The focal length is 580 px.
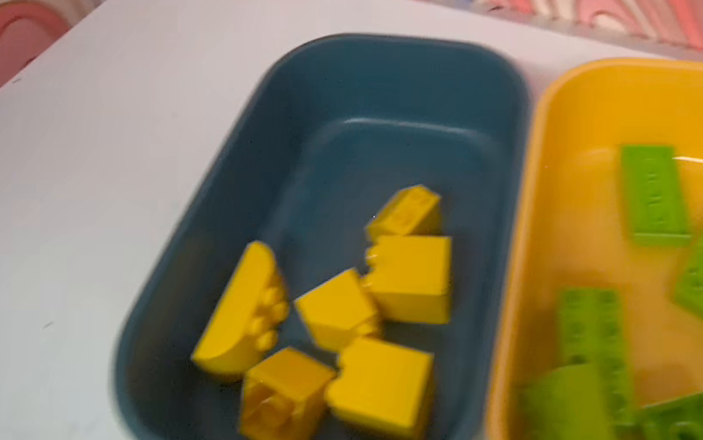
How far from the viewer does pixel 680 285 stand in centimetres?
28.9

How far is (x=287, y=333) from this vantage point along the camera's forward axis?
33.3cm

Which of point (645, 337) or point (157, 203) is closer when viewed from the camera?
point (645, 337)

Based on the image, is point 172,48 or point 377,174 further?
point 172,48

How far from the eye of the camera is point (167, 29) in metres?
0.53

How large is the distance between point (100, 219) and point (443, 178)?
23.0cm

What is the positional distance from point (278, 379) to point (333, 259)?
8.4 centimetres

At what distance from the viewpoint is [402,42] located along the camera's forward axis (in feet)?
1.17

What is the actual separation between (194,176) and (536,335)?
0.25 metres

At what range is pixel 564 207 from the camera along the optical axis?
0.34 meters

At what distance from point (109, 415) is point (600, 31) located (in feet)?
1.38

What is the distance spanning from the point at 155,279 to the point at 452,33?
0.948 ft

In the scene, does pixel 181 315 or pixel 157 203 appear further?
pixel 157 203

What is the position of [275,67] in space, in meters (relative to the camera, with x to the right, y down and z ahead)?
(-0.046, -0.089, 0.362)

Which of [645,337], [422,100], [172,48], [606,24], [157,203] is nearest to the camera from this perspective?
[645,337]

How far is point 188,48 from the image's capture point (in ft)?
1.66

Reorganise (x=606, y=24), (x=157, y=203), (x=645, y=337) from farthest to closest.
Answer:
(x=606, y=24), (x=157, y=203), (x=645, y=337)

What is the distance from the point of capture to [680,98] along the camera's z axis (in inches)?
12.30

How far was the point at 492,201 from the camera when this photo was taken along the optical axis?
348mm

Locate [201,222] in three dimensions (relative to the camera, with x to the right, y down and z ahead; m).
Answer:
(-0.076, -0.001, 0.317)

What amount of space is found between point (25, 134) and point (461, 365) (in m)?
0.38

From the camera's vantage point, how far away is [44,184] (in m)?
0.45

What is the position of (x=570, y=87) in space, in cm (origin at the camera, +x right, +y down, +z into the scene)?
(12.5, -7.1, 31.4)
